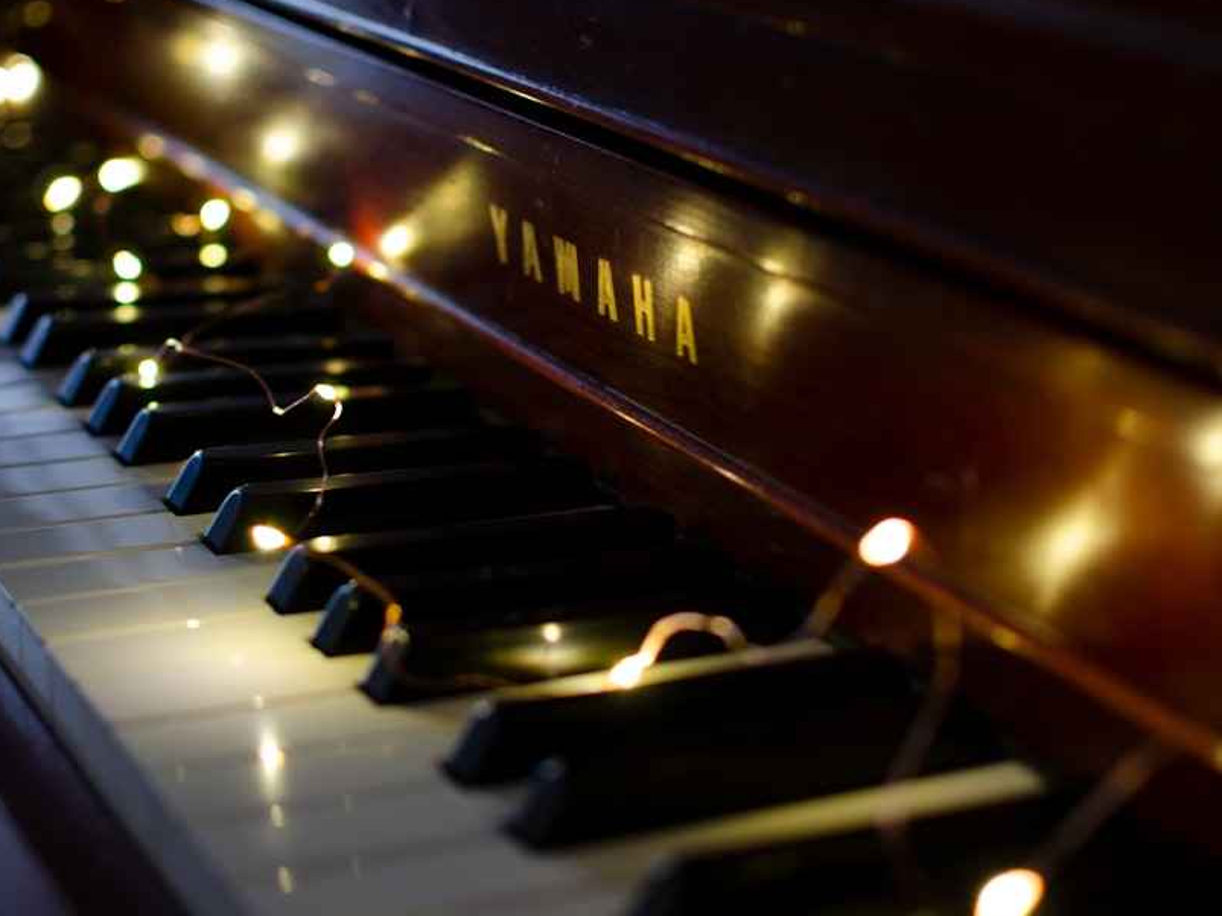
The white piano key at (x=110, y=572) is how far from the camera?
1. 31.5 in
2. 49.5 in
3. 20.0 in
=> 3
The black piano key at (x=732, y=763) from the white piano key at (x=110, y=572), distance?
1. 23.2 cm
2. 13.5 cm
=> 2
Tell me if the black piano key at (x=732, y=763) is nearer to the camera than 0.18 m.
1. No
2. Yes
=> 1
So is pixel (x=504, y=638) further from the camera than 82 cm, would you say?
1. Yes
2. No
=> 2
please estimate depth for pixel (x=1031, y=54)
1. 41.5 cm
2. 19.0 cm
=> 1
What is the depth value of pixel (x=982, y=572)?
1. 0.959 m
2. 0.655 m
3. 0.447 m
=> 3
